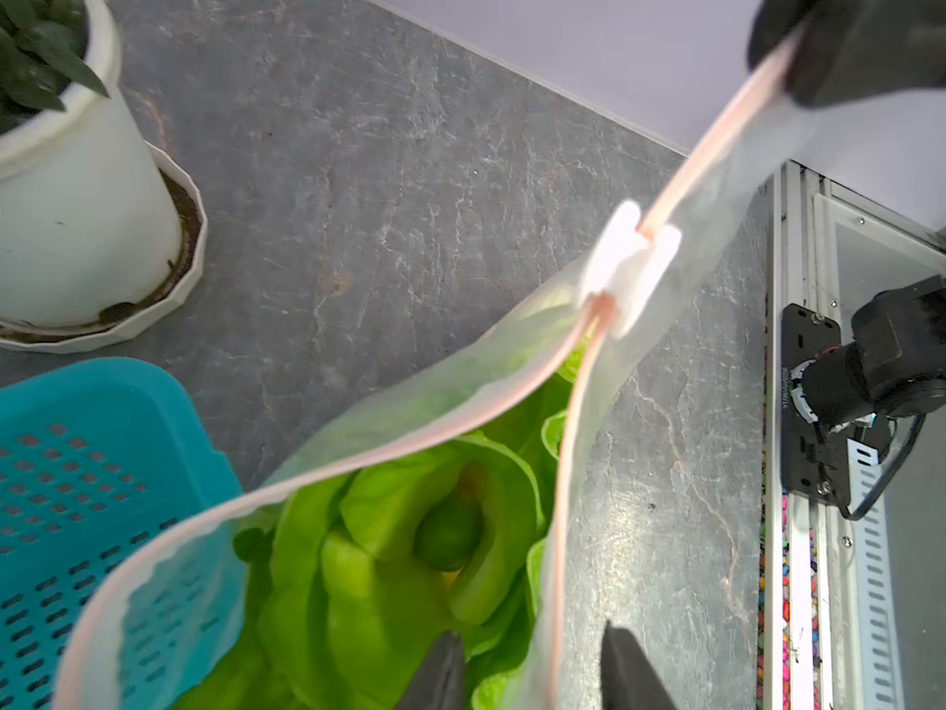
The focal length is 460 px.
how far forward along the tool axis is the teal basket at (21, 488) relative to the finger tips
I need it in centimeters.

11.9 cm.

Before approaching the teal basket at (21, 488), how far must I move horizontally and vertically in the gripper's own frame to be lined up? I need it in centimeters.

24.7 cm left / 4.9 cm down.

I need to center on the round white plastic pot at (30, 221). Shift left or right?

Left.

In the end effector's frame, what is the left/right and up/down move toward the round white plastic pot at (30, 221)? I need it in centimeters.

24.5 cm left / 6.0 cm up.

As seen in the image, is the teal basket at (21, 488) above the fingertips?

Yes.

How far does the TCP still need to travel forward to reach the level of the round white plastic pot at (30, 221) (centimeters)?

17.6 cm.

